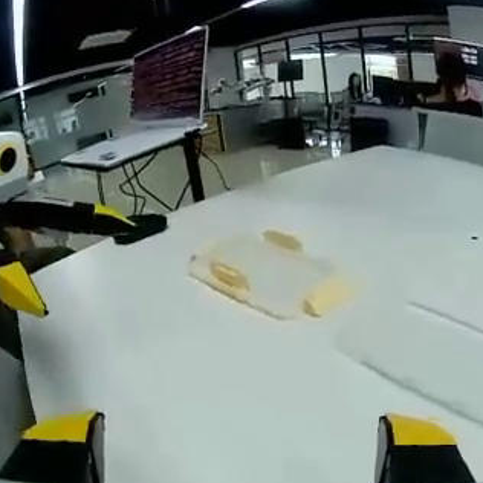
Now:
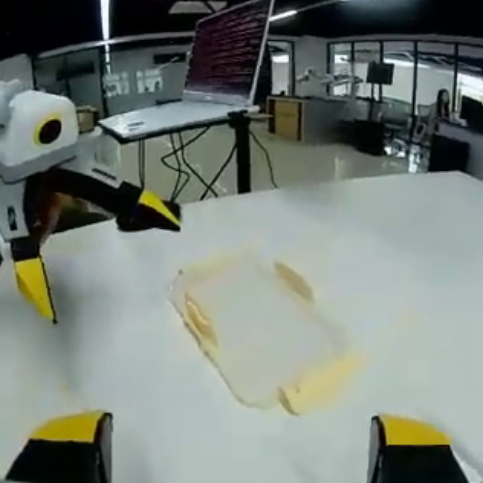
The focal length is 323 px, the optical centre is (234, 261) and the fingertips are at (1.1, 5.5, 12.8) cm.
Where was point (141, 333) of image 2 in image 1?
[176, 303]
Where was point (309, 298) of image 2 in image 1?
[298, 249]
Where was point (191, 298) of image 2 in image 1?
[218, 263]
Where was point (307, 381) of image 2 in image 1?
[318, 296]
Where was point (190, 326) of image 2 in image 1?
[217, 286]
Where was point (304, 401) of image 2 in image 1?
[322, 306]
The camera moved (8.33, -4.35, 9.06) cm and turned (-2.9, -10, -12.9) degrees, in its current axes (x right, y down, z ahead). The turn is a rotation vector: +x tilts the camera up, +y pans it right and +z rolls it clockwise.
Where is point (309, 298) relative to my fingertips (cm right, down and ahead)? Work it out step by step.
Match in image 1: (298, 249)
Lens distortion: small
With the camera's turn undone = (298, 249) rotated by (2.9, 10, 12.9) degrees = (362, 254)
Disparity in x = 362 - 309 = 53 px
Pixels from centre = 362 - 234 = 128 px
Depth = (focal length * move right - pixels from centre * move ahead) / disparity = (323 * 8.33 - 128 * 9.06) / 53 = (2690.59 - 1159.68) / 53 = 1530.91 / 53 = 28.9 cm
Right of the camera ≈ 6.9 cm
Down from the camera ≈ 3.4 cm
Offset = (right, down, depth) - fingertips = (6.9, 3.4, 28.9) - (1.1, 5.5, 12.8) = (5.8, -2.1, 16.1) cm
Would closing now pinch that exact spot? no
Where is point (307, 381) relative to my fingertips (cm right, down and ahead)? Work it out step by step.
Match in image 1: (318, 296)
Lens distortion: too large to triangulate
Depth ≈ 22.4 cm
Right of the camera ≈ 5.4 cm
Down from the camera ≈ 8.9 cm
Offset = (right, down, depth) - fingertips = (5.4, 8.9, 22.4) - (1.1, 5.5, 12.8) = (4.3, 3.4, 9.6) cm
Would closing now pinch that exact spot? no
